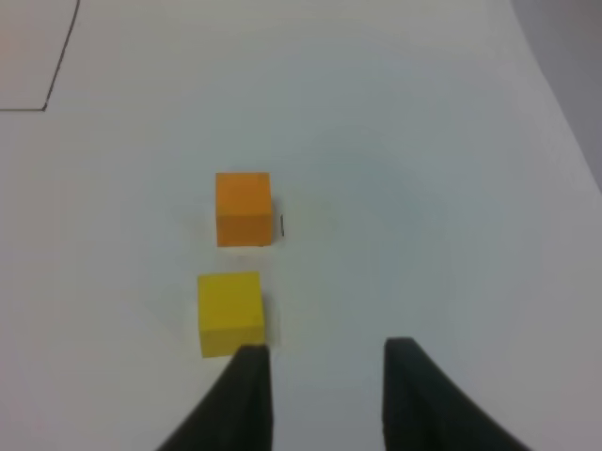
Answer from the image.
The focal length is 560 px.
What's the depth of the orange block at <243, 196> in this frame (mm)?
400
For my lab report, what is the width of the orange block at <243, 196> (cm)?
3.8
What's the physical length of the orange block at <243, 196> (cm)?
5.3
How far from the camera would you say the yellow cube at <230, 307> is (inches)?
13.8
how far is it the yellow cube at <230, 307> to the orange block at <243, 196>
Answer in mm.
87
